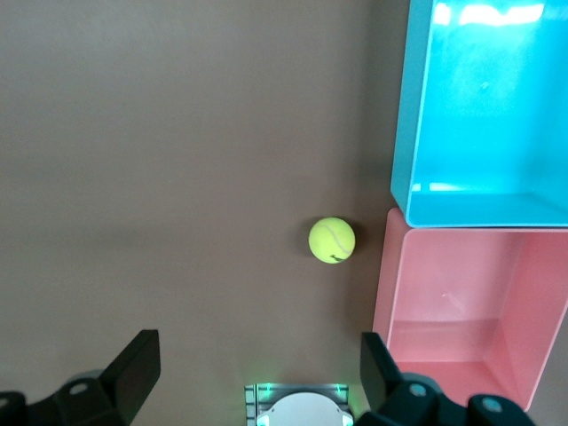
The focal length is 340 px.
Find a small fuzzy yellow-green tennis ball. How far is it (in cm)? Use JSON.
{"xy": [332, 235], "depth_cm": 48.4}
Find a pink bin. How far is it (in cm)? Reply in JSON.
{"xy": [472, 301], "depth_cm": 57.8}
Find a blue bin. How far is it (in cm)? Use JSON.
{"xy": [482, 148], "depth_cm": 48.6}
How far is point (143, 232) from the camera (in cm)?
52.8
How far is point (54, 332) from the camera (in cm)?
59.5
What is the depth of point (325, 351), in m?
0.615
